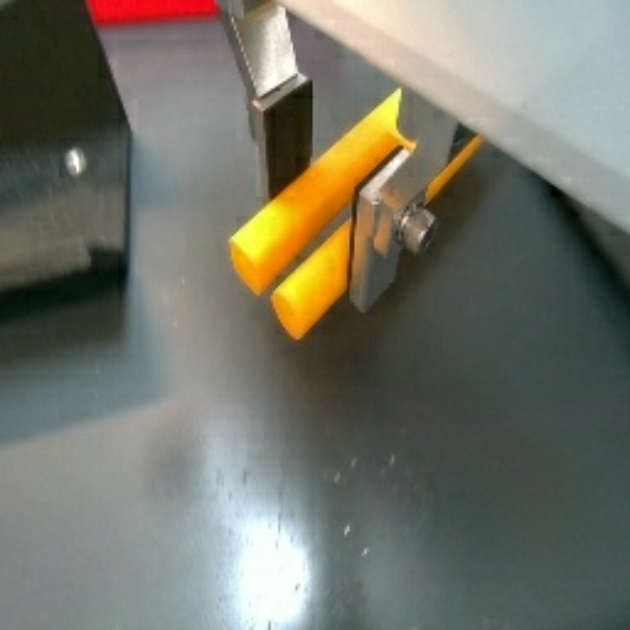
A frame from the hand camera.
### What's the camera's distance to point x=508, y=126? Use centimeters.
7 cm.

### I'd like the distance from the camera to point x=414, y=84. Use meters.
0.07 m.

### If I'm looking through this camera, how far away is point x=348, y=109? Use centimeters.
22 cm.

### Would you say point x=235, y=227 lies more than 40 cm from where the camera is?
No.

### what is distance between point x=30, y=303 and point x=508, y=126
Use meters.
0.19 m.

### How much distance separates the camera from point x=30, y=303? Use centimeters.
17 cm.

